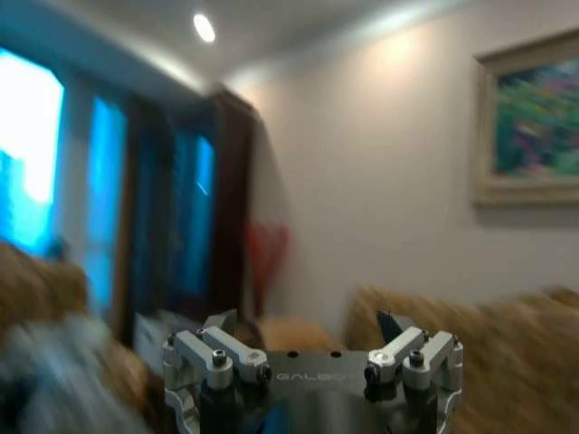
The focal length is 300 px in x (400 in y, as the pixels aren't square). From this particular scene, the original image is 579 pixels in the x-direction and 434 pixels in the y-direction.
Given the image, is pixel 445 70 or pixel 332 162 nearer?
pixel 445 70

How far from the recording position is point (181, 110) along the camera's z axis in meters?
2.83

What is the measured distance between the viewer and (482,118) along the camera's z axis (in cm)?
168.1

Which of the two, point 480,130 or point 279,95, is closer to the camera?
point 480,130

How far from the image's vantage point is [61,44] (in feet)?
8.69

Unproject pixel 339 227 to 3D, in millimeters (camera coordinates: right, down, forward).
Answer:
(355, 25, 2206)

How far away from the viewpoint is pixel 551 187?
1.49 m

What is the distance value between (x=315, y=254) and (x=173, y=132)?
1785mm

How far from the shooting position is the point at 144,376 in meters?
1.15

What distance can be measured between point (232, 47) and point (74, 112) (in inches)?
72.07

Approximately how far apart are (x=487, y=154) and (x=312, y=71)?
4.677ft

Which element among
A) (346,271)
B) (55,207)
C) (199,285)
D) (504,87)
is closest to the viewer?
(504,87)

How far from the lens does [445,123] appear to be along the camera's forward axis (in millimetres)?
1828

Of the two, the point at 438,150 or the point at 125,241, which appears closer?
the point at 438,150

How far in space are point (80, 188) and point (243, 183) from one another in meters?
1.88

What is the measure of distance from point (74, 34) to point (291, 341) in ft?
8.67

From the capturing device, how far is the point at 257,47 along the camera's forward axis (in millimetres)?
2789

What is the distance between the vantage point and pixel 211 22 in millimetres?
2582

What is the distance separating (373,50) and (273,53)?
1025mm

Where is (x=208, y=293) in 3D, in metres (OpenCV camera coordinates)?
(-0.699, 0.441, 2.460)

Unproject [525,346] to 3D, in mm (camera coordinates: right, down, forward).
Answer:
(1013, 404, 1269)

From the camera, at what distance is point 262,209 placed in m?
2.70

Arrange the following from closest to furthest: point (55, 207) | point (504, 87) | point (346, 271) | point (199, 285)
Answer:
point (504, 87) → point (346, 271) → point (199, 285) → point (55, 207)
